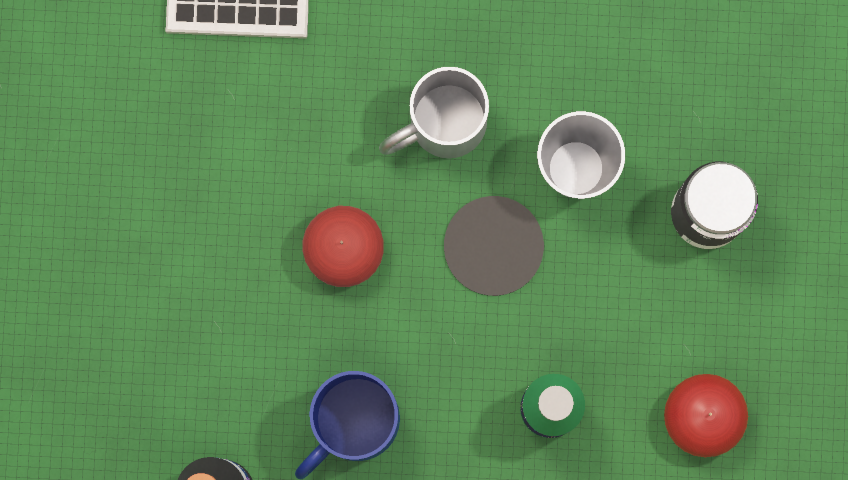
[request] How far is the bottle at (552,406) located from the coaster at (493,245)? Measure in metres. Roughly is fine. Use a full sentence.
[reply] The 3D distance between the bottle at (552,406) and the coaster at (493,245) comes to 0.2 m.
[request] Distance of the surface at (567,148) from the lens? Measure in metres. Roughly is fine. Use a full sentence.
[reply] The distance from the camera to the surface at (567,148) is 2.7 m.
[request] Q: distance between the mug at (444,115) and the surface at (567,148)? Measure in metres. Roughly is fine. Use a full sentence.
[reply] The surface at (567,148) lies at a distance from the mug at (444,115) of about 0.1 m.
